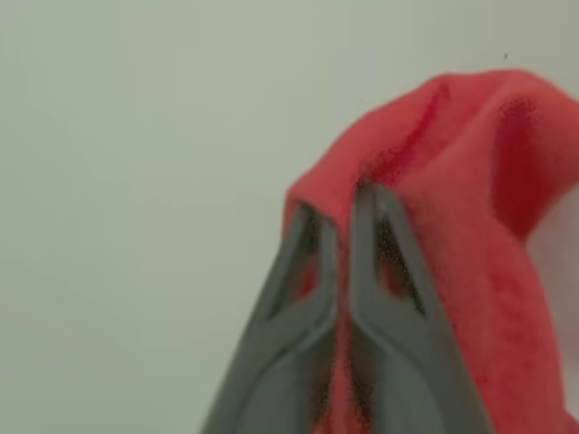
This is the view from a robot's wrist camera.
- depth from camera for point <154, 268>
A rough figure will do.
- 48 centimeters
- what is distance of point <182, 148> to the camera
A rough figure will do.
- 47 centimeters
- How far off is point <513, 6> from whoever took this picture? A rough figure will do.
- 63 centimeters
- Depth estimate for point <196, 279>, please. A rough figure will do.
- 50 centimeters
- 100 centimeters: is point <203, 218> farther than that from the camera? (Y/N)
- N
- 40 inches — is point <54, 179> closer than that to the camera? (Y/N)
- Y
